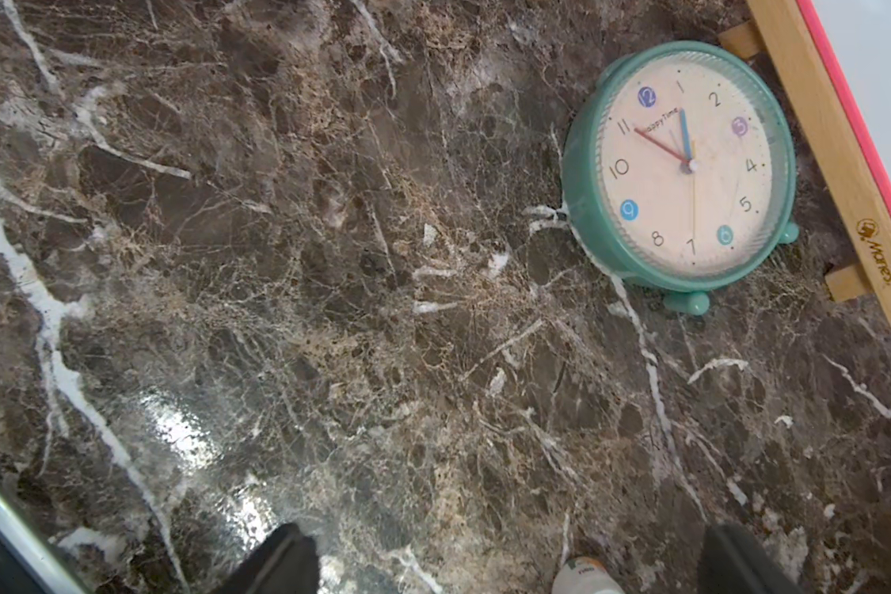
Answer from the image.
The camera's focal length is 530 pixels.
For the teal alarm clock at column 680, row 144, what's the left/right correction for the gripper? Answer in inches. right 3.6 inches
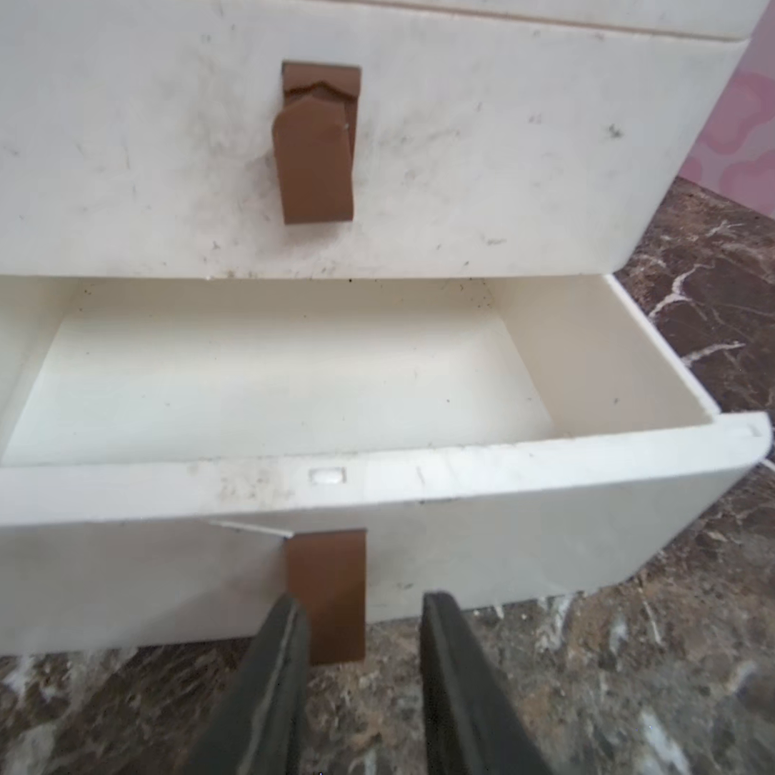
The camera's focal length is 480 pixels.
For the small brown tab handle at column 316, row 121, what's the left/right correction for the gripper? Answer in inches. left 0.5 inches
